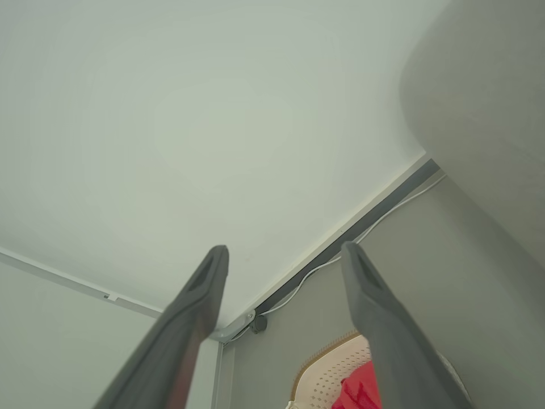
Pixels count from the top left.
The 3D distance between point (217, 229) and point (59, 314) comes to twenty inches.
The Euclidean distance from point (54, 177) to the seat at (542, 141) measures thirty-five inches.
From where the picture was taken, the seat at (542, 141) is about eight inches away.
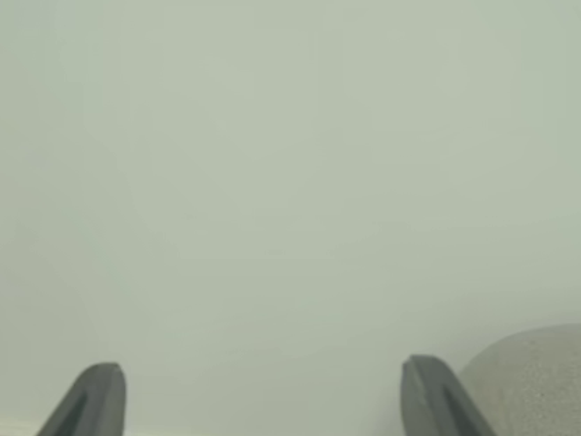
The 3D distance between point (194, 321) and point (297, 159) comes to eight inches.
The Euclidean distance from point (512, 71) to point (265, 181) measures nine inches.
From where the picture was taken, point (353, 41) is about twenty-three inches away.
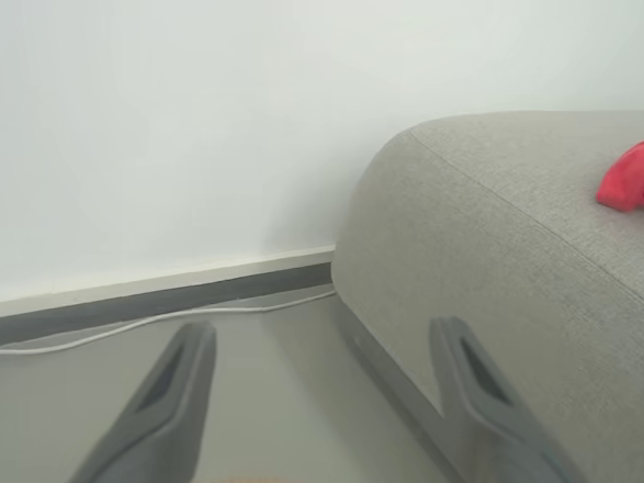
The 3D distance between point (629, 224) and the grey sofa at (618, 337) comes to four inches.
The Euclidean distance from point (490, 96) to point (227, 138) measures seventeen inches.
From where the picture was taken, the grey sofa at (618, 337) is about fifteen inches away.
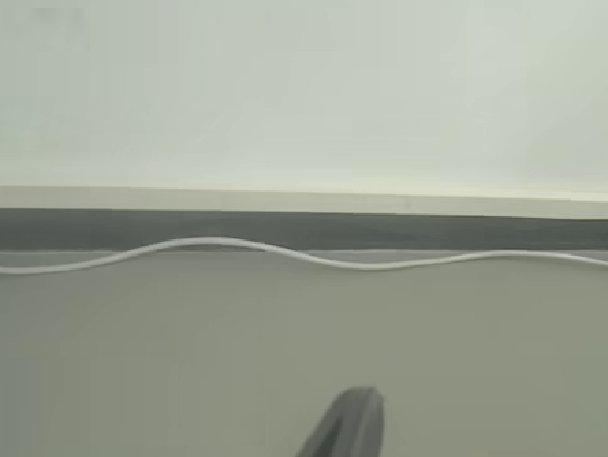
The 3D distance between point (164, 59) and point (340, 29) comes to five inches.
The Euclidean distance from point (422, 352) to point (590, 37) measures twelve inches.
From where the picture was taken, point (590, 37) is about twenty-two inches away.
